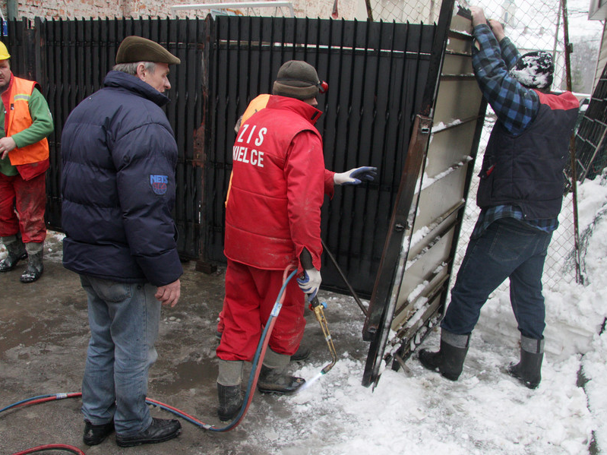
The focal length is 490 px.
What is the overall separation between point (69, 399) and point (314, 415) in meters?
1.50

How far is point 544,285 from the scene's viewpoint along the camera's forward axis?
4539 mm

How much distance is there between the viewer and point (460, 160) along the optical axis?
11.4ft

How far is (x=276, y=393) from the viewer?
314cm

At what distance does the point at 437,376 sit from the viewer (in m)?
3.36

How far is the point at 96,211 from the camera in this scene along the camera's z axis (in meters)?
2.31

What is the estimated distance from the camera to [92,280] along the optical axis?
2409 mm

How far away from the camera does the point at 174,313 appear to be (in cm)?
414

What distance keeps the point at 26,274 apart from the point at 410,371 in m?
3.63

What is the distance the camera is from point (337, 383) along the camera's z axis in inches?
127

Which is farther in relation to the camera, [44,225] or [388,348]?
[44,225]

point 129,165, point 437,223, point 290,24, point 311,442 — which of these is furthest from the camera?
point 290,24

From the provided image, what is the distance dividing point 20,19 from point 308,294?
19.9 feet

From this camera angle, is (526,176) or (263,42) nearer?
(526,176)

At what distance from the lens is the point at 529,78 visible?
3.00 metres

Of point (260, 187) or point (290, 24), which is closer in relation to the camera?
point (260, 187)

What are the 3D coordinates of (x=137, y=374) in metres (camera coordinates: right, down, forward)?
(-0.86, 0.76, 2.51)

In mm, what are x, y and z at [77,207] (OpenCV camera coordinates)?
(-1091, -96, 2344)

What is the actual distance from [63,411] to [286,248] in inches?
64.3

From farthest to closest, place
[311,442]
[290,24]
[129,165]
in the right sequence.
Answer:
[290,24] → [311,442] → [129,165]

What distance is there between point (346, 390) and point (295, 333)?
20.5 inches

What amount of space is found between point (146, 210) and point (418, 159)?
54.8 inches

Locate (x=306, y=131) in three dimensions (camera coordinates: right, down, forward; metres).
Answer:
(0.02, -0.52, 2.64)
